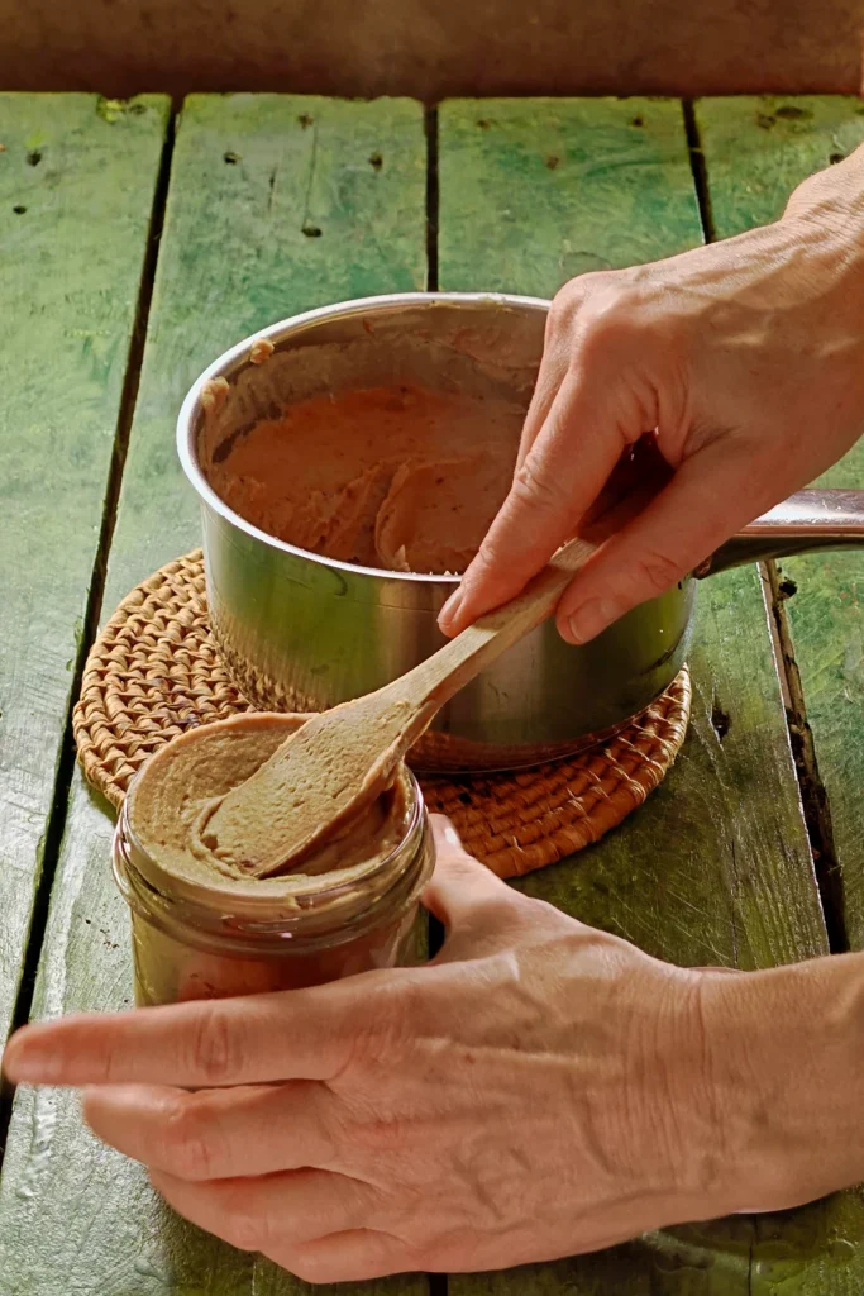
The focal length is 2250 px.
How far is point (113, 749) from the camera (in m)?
0.76
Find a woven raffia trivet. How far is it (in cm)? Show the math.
Position in the image: (483, 810)
Edge pixels: (85, 670), (639, 800)
Size in pixels = sqrt((639 - 85)^2 + (800 - 670)^2) = 569 px
Actual size ≈ 19.5 cm
Distance from the camera = focal length * actual size / size in pixels = 2250 * 19.5 / 569 = 77.1 cm
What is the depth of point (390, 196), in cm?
107.1
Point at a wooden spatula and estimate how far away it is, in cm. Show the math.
Position in the image: (364, 742)
Edge pixels: (220, 858), (593, 547)
Size in pixels = sqrt((593 - 220)^2 + (858 - 547)^2) = 486 px
Actual size ≈ 13.5 cm
Distance from the camera = focal length * actual size / size in pixels = 2250 * 13.5 / 486 = 62.5 cm
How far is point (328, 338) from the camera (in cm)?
81.1
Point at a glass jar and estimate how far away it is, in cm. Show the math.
Position in the image: (273, 923)
Edge pixels: (133, 938), (419, 900)
Size in pixels = sqrt((419 - 133)^2 + (938 - 900)^2) = 289 px
Actual size ≈ 7.7 cm
Distance from the camera = focal length * actual size / size in pixels = 2250 * 7.7 / 289 = 59.9 cm
